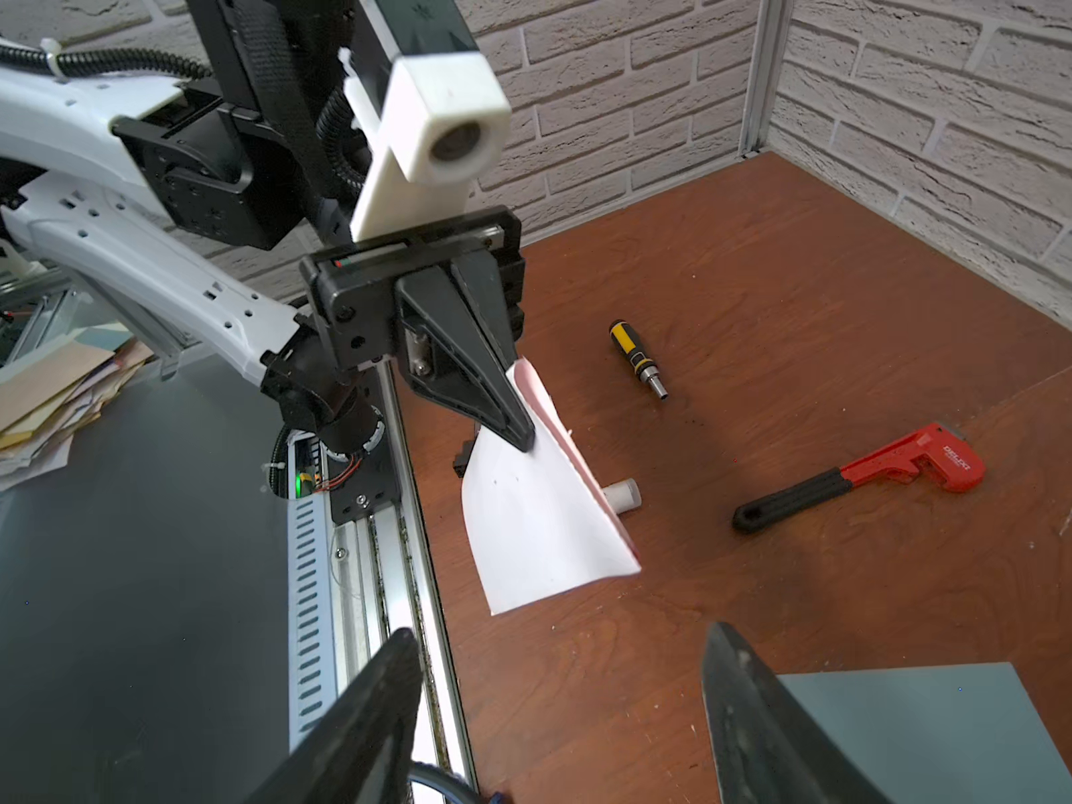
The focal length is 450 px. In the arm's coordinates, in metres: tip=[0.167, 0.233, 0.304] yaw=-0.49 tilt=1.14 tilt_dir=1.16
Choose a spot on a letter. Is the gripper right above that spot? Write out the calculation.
Letter: at (535, 530)
Spot straight below the gripper: (625, 734)
Offset right in the picture ≈ -0.023 m
Offset up in the picture ≈ 0.059 m
Picture right, in the arm's axes = (cos(yaw), sin(yaw)) = (cos(-0.49), sin(-0.49)) = (0.882, -0.471)
Picture up, in the arm's axes = (-sin(yaw), cos(yaw)) = (0.471, 0.882)
Move = offset right · picture right + offset up · picture up = -0.023 · (0.882, -0.471) + 0.059 · (0.471, 0.882) = (0.008, 0.063) m
New position = tip + move = (0.167, 0.233) + (0.008, 0.063) = (0.175, 0.296) m
Distance to move = √(0.008² + 0.063²) = 0.064 m
Lined up (within 0.02 m)? 0.064 ≥ 0.02, so no
